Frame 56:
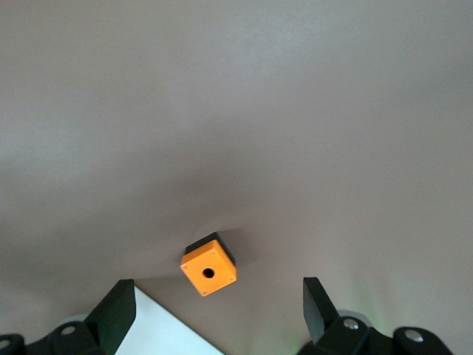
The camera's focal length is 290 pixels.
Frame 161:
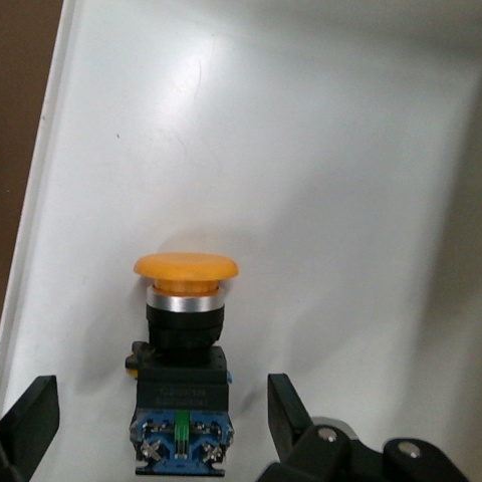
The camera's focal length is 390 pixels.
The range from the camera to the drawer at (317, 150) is 165 mm.
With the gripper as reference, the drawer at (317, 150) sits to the right.
